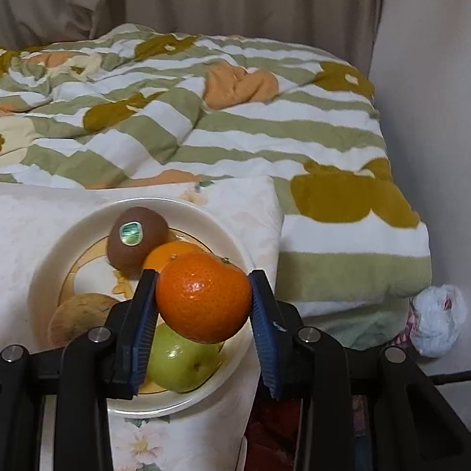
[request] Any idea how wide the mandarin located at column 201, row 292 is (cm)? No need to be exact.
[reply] I'd say 4 cm.
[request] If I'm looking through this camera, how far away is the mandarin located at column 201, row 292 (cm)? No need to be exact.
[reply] It's roughly 10 cm from the lens.
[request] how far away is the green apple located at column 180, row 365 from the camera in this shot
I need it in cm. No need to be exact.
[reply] 17 cm.
